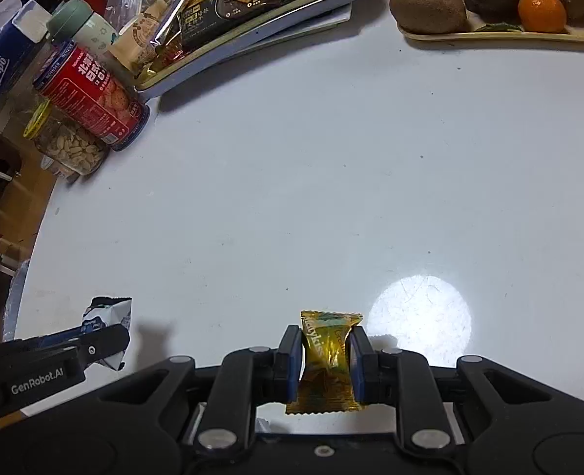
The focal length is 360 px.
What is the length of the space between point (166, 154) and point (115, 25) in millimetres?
334

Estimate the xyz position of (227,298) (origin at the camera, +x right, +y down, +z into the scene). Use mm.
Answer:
(-47, 44, 260)

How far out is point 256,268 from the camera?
257 mm

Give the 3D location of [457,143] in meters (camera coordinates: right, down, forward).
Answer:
(0.110, -0.064, 0.221)

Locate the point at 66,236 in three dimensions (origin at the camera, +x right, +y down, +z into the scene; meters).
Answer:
(-0.317, -0.004, 0.440)

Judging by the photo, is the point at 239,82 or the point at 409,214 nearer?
the point at 409,214

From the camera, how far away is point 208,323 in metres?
0.258

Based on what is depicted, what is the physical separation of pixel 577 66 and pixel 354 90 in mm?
190

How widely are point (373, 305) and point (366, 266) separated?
2.5 cm

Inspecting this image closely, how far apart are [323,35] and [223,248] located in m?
0.242

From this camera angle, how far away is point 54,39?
34.8 centimetres

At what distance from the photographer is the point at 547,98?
0.655 ft

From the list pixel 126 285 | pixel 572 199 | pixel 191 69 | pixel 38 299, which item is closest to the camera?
pixel 572 199

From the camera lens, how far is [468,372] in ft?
0.255

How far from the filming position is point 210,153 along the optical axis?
1.112 feet

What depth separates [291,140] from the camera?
0.293m

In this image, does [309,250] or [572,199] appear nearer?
[572,199]

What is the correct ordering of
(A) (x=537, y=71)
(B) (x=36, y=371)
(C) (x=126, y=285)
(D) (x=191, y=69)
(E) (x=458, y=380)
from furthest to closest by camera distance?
(D) (x=191, y=69) > (C) (x=126, y=285) > (A) (x=537, y=71) > (B) (x=36, y=371) > (E) (x=458, y=380)

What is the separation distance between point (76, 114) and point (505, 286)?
1.543ft

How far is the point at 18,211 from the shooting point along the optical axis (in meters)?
1.820

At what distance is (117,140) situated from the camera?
0.430 meters

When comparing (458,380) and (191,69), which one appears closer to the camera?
(458,380)

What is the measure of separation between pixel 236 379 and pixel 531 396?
0.069 m
